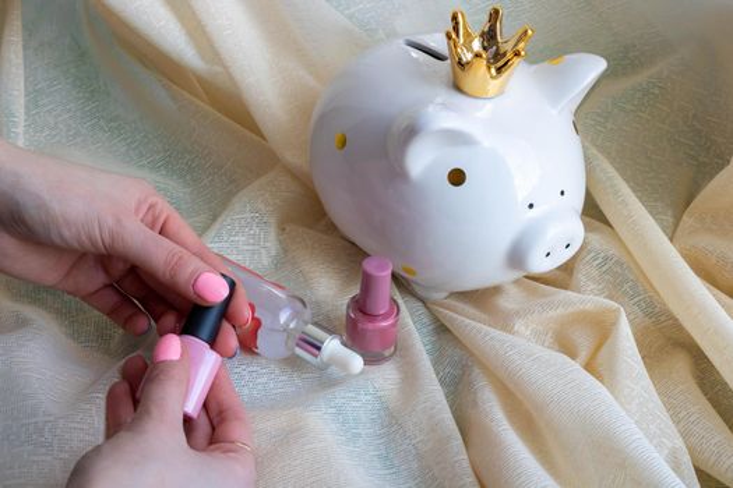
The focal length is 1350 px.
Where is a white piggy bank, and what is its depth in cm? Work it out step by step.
Position in the image: (455, 161)
Endpoints: (313, 138), (584, 177)
Apparent span = sqrt((584 - 313)**2 + (177 - 138)**2) = 274 px
Physical span ~ 14.5 cm
Depth = focal length * physical span / apparent span = 1350 * 14.5 / 274 = 71.4 cm
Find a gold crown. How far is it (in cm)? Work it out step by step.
Position in the image: (483, 55)
Endpoints: (476, 95), (492, 7)
Apparent span = sqrt((492 - 476)**2 + (95 - 7)**2) = 89 px
Physical span ~ 4.6 cm
Depth = focal length * physical span / apparent span = 1350 * 4.6 / 89 = 69.8 cm
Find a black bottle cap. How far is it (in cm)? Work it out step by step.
Position in the image: (208, 317)
Endpoints: (193, 335), (235, 282)
Apparent span = sqrt((235 - 193)**2 + (335 - 282)**2) = 68 px
Physical span ~ 3.3 cm
Depth = focal length * physical span / apparent span = 1350 * 3.3 / 68 = 65.5 cm
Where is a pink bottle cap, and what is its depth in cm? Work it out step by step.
Position in the image: (376, 286)
Endpoints: (373, 314), (377, 257)
Apparent span = sqrt((377 - 373)**2 + (314 - 257)**2) = 57 px
Physical span ~ 3.0 cm
Depth = focal length * physical span / apparent span = 1350 * 3.0 / 57 = 71.1 cm
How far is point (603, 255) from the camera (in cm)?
77.8
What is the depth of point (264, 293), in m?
0.746
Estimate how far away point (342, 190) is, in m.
0.732
